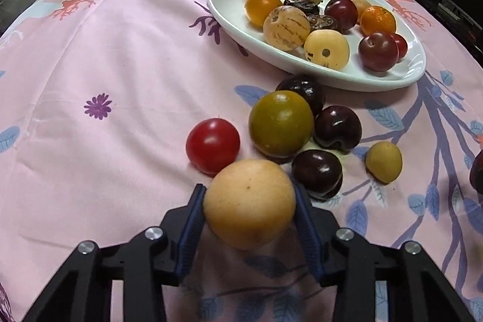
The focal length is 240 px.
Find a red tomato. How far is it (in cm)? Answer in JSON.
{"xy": [213, 145], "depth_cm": 12.3}
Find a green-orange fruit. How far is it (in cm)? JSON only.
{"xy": [282, 123], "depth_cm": 12.7}
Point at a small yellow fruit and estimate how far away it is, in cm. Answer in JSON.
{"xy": [383, 162], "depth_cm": 13.2}
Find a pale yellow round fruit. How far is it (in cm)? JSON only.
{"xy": [250, 203], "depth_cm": 9.5}
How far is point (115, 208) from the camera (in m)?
0.115
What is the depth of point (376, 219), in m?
0.125
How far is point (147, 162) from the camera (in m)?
0.135
